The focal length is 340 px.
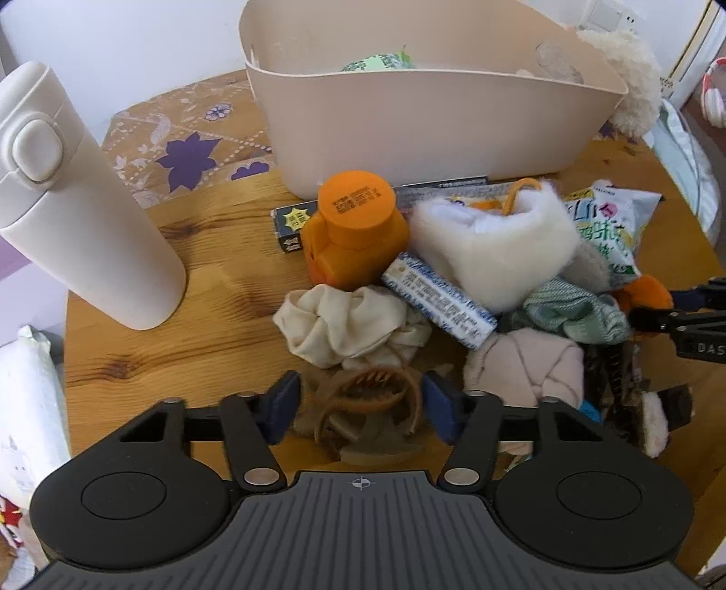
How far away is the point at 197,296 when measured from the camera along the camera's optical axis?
0.207 metres

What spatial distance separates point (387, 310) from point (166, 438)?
11.8 centimetres

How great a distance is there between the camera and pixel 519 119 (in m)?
0.173

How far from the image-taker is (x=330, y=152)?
177 millimetres

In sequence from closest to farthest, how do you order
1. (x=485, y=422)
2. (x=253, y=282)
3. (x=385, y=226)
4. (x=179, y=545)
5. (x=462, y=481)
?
(x=179, y=545), (x=462, y=481), (x=485, y=422), (x=385, y=226), (x=253, y=282)

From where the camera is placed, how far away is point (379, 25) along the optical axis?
0.251 metres

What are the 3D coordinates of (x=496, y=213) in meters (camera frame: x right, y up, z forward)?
(0.071, 0.048, 0.168)

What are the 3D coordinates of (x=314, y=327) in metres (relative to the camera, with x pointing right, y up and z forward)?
(-0.025, -0.013, 0.170)

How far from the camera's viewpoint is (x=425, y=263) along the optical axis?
0.174 metres

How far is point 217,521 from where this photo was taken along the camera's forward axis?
46 mm

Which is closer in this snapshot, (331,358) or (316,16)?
(331,358)

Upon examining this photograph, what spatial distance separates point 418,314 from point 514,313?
0.169ft

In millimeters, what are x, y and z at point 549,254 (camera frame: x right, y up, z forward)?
(86, 22, 140)

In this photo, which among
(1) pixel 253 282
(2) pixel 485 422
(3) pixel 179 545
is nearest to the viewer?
(3) pixel 179 545

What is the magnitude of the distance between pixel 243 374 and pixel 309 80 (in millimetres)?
163

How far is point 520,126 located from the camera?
7.08 inches

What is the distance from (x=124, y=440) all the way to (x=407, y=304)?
141 mm

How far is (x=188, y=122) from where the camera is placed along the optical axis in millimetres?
274

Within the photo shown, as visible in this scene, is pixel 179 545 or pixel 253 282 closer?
pixel 179 545

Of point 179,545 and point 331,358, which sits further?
point 331,358

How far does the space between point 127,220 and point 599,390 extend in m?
0.281

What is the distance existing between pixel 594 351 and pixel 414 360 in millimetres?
115

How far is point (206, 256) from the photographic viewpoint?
0.218 meters
